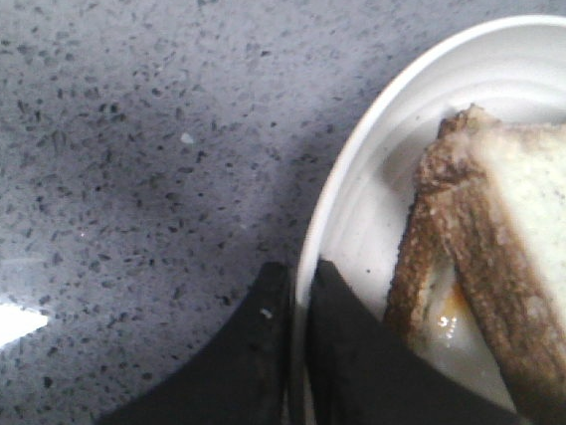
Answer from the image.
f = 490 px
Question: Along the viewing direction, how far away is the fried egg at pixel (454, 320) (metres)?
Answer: about 0.128 metres

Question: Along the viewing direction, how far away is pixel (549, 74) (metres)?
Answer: about 0.154 metres

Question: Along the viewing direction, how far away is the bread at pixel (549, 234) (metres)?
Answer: about 0.111 metres

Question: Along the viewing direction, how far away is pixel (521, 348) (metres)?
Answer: about 0.109 metres

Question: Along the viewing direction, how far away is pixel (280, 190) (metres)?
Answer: about 0.143 metres

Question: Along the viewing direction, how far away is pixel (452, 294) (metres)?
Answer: about 0.128 metres

